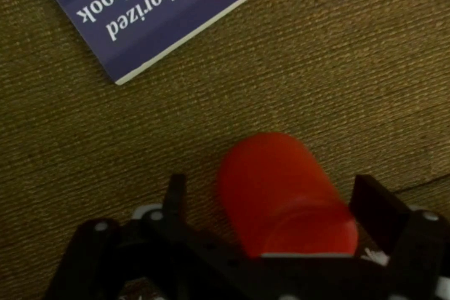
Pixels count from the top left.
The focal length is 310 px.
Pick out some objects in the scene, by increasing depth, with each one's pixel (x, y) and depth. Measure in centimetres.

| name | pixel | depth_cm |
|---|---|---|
| red plastic cup | [274, 194] | 16.5 |
| blue book | [127, 37] | 20.1 |

